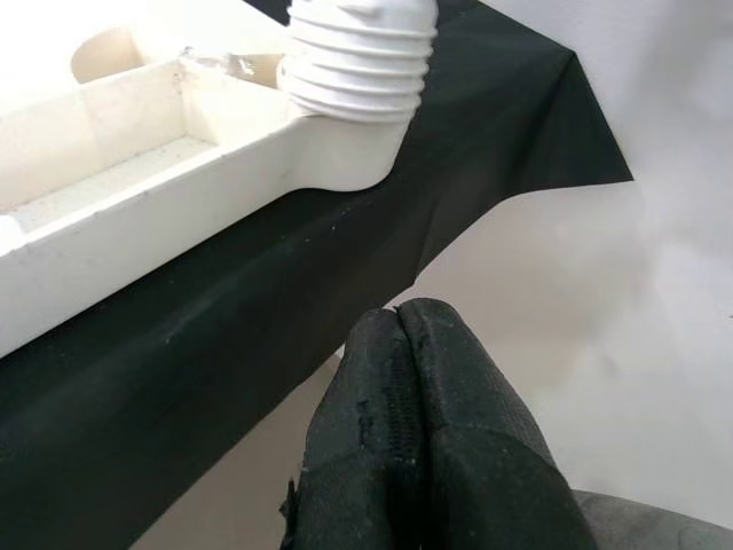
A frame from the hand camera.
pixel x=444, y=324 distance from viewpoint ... 8 centimetres.
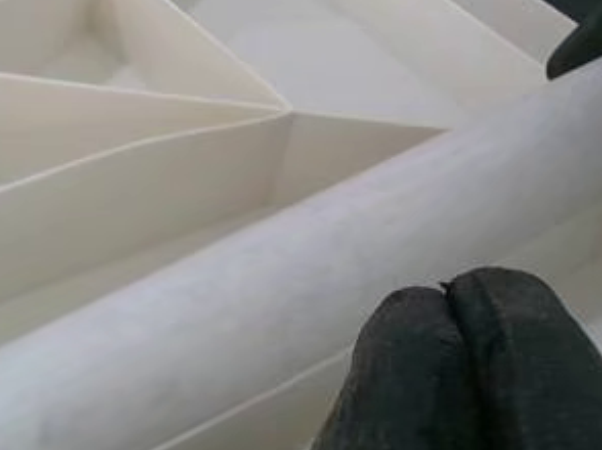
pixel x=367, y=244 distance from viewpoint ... 18 centimetres.
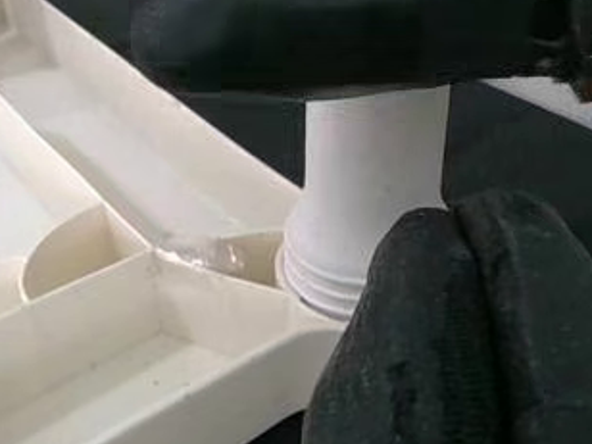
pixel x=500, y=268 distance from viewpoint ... 7 centimetres.
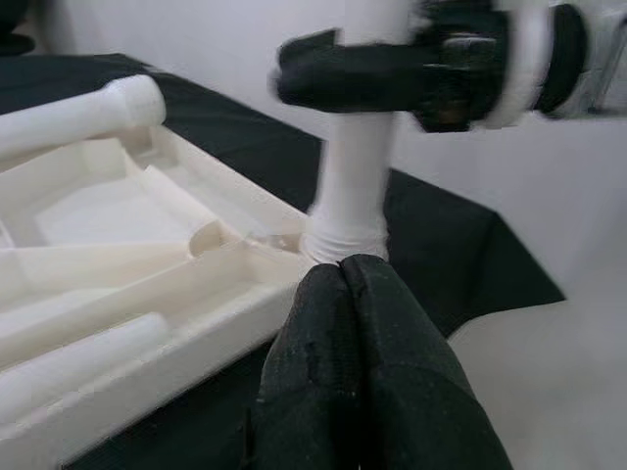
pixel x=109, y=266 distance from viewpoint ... 26 centimetres.
